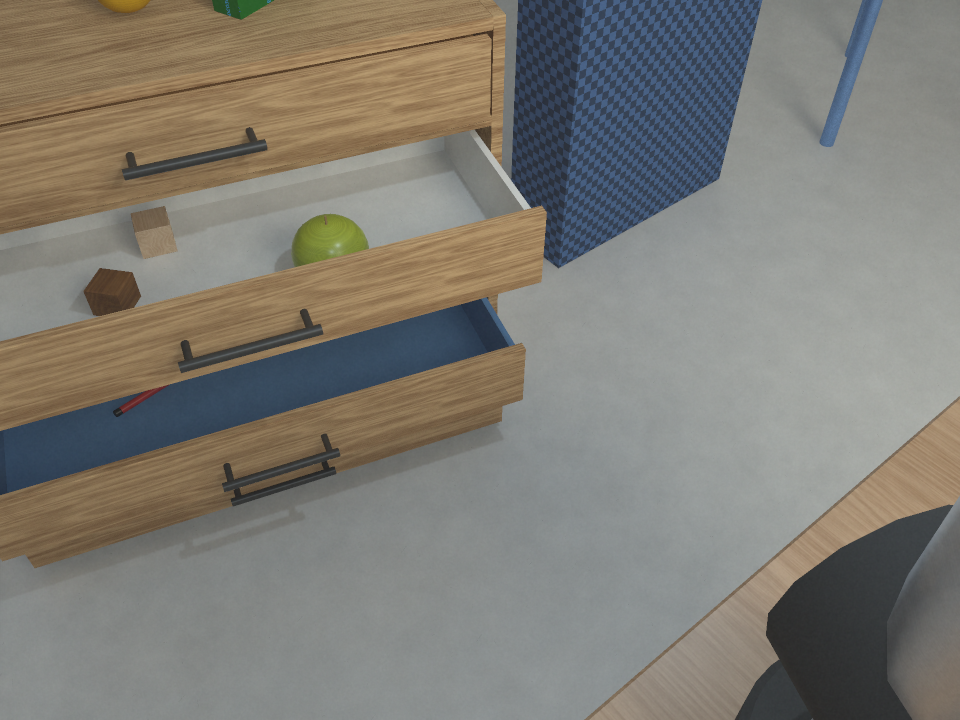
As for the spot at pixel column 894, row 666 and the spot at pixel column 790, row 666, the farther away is the spot at pixel column 790, row 666.
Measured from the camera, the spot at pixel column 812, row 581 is 12.9 inches away.
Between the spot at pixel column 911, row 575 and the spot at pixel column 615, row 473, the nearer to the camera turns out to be the spot at pixel column 911, row 575.
